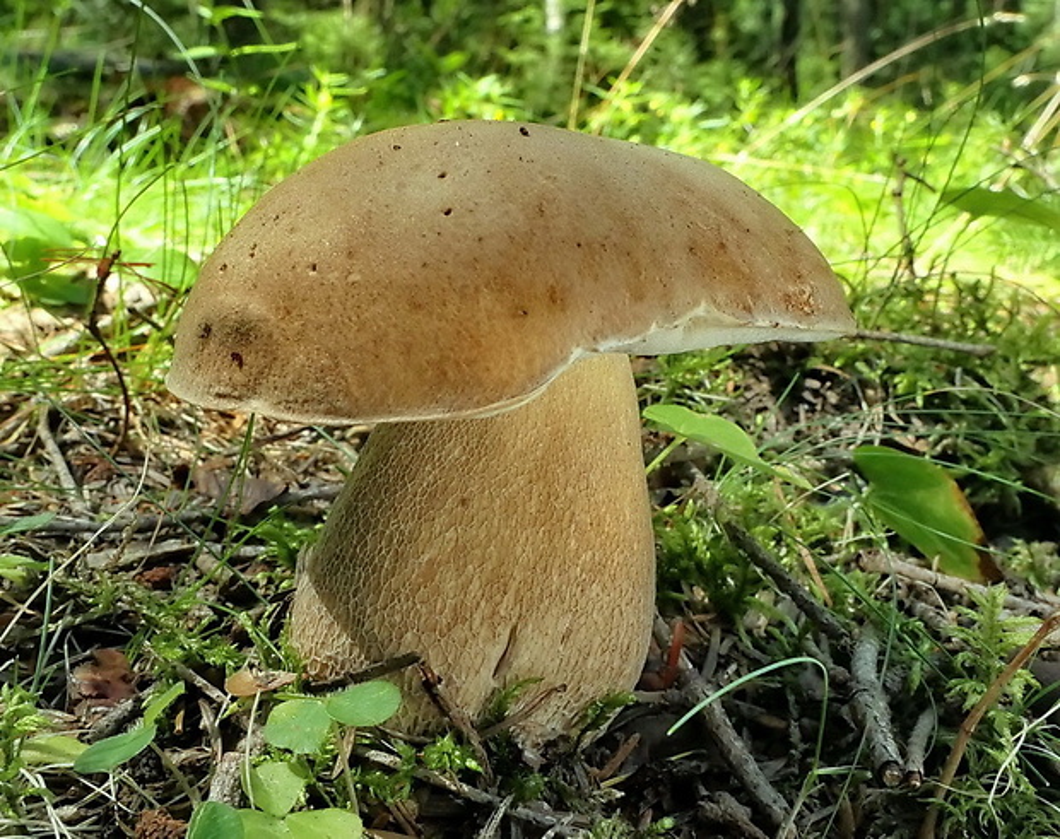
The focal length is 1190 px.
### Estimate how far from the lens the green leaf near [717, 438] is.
25.7 cm

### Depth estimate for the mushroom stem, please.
24.2 cm

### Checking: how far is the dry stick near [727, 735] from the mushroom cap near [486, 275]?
11.3 cm

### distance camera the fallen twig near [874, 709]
24.6 cm

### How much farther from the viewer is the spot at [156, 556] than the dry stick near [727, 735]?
4.1 cm

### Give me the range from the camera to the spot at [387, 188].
21.4 cm

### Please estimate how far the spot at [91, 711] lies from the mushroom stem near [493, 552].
8.9 cm

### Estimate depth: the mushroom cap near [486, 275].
20.2 cm

